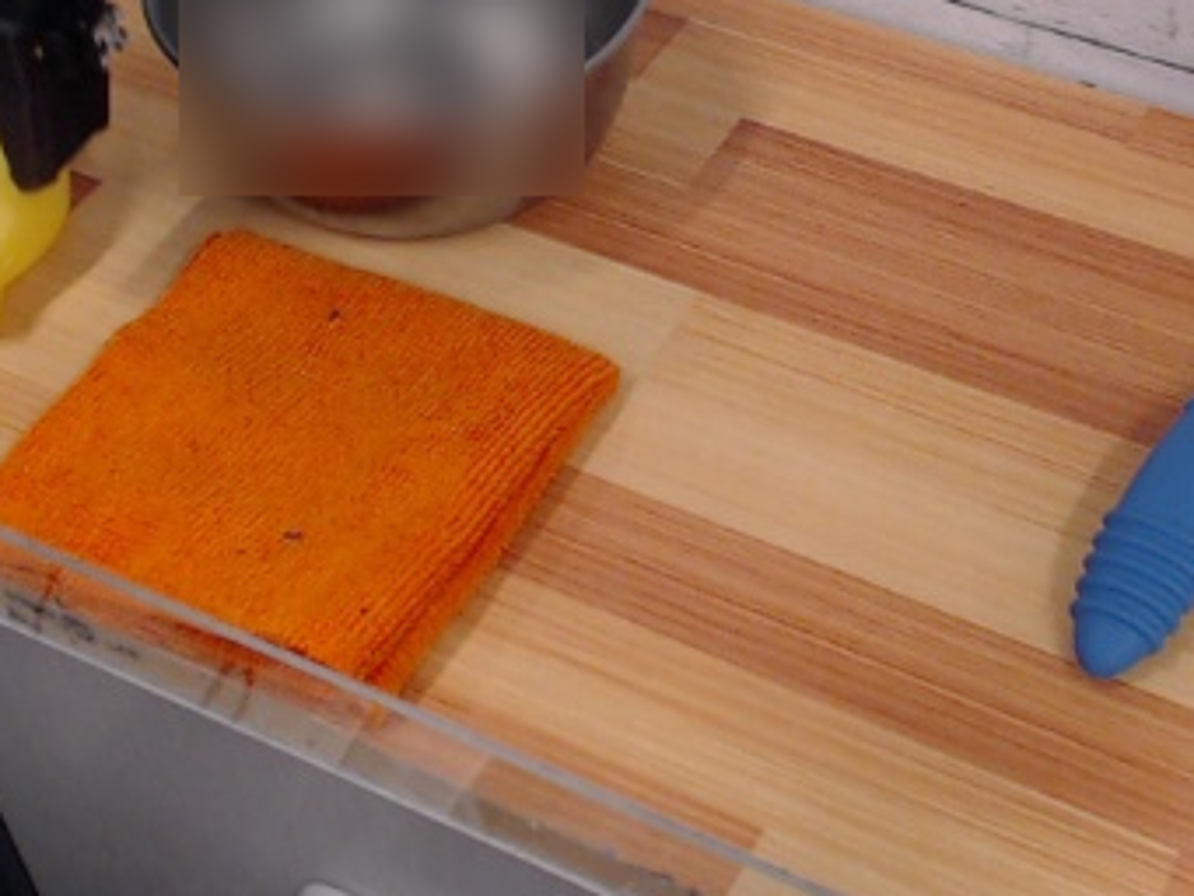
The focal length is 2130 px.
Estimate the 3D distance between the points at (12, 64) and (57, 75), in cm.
1.2
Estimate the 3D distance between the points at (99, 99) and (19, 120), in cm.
2.6
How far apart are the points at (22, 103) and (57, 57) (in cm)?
1.2
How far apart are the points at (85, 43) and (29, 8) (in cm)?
1.3
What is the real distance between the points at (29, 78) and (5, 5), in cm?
1.6
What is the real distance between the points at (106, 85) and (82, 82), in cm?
0.6
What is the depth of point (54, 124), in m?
0.462
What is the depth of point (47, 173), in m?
0.459
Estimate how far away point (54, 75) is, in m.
0.442
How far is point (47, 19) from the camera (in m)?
0.434
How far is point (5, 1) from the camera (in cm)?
43.0
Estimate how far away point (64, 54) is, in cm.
43.9
